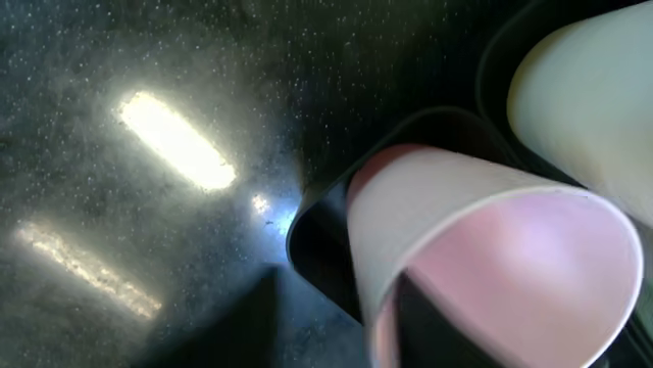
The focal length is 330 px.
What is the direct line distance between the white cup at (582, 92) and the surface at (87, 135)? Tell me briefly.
Roughly 19.4 cm.

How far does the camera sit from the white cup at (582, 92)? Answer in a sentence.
The white cup at (582, 92) sits about 11.2 cm away.

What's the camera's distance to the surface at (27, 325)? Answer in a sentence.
I'd estimate 17.0 cm.

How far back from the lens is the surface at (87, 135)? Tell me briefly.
Close to 14.3 cm.

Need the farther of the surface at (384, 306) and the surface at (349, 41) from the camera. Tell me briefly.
the surface at (349, 41)

